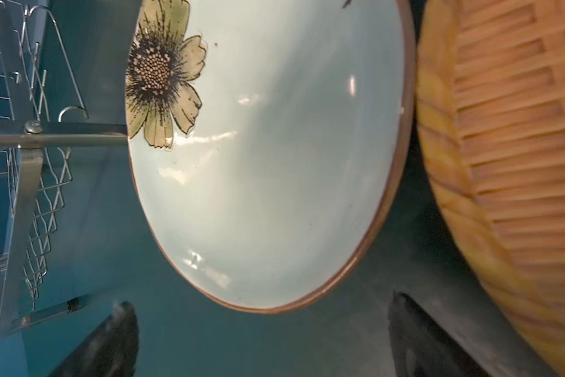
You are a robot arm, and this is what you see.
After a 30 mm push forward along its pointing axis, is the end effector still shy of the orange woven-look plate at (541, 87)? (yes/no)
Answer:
No
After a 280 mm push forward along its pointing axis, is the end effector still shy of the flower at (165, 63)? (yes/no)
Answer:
No
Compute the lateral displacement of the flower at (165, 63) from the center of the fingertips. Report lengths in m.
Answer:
Left by 0.064 m
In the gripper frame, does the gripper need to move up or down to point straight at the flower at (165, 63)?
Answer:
Up
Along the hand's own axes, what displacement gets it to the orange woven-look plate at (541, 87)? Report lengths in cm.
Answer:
Right by 7.7 cm, up by 6.8 cm, forward by 1.6 cm
